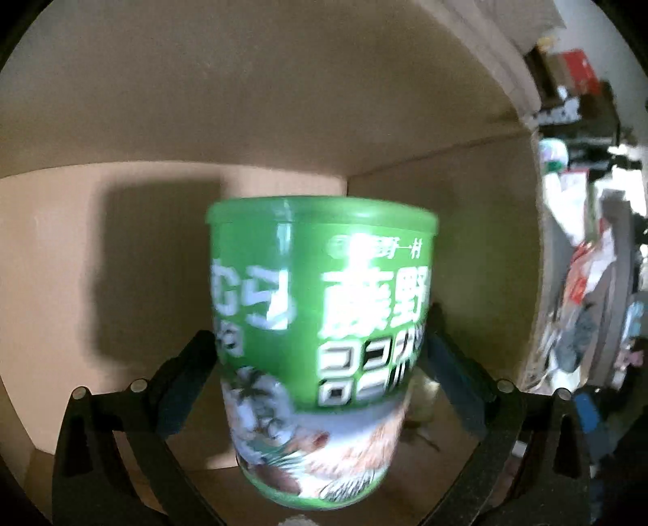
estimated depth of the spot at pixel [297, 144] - 0.13 m
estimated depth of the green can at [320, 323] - 0.06 m
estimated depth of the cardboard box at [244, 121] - 0.10 m
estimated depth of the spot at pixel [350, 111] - 0.09 m
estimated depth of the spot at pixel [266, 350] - 0.07 m
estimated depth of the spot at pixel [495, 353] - 0.09 m
